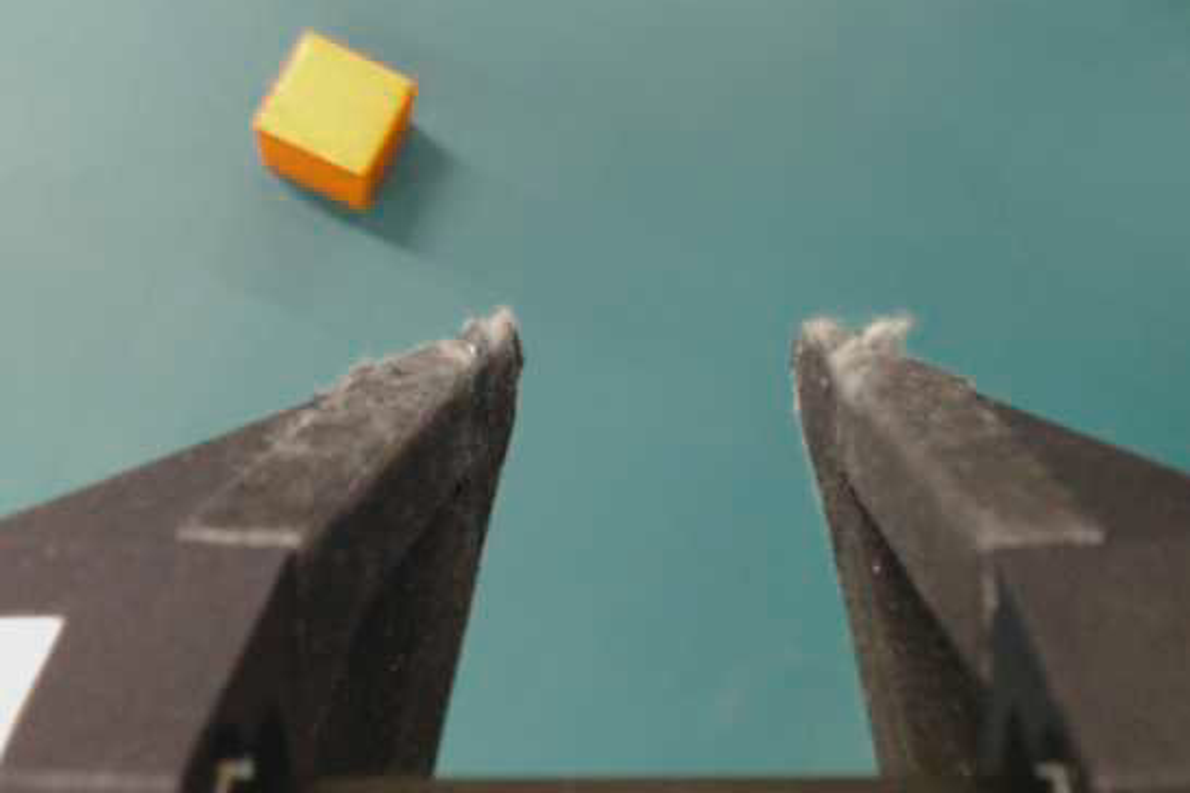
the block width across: 31 millimeters
